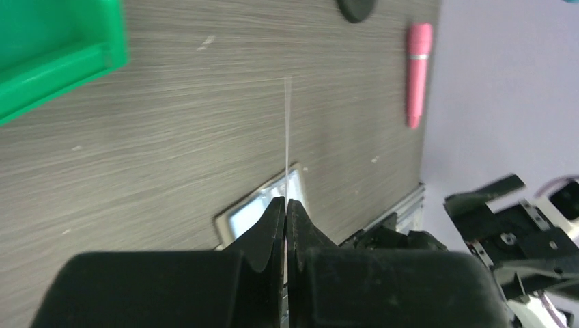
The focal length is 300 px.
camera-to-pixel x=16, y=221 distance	227 mm
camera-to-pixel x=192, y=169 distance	329 mm
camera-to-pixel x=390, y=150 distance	691 mm
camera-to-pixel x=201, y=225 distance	353 mm
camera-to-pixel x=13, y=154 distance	218 mm
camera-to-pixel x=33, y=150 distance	226 mm
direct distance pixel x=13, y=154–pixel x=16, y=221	53 mm
